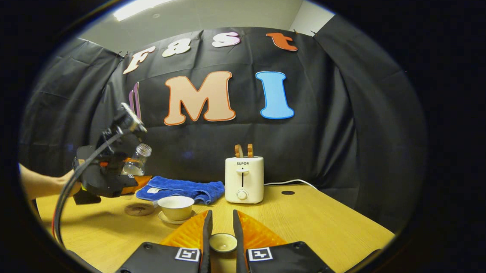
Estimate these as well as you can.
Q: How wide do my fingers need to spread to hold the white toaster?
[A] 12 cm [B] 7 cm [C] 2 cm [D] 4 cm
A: [A]
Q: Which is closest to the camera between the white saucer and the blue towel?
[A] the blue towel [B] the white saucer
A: [B]
